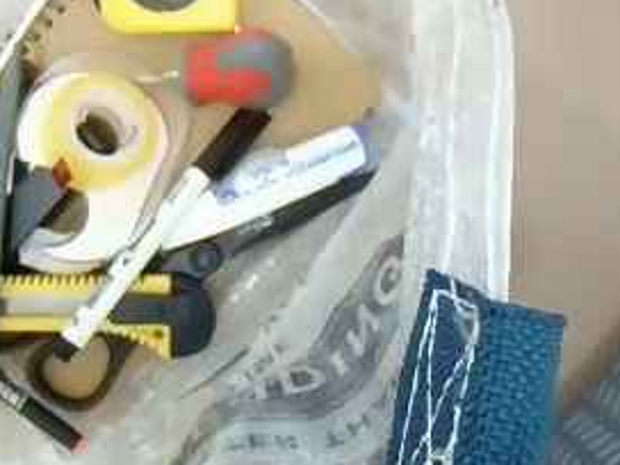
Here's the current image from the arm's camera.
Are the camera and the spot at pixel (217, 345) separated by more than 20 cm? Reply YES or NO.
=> YES
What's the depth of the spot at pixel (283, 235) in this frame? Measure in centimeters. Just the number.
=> 37.6
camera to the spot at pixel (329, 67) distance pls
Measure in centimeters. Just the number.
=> 37.8
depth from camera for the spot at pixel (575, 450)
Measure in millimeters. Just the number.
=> 351
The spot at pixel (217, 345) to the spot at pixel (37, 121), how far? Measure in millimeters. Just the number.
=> 131
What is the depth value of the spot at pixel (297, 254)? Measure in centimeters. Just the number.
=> 37.9
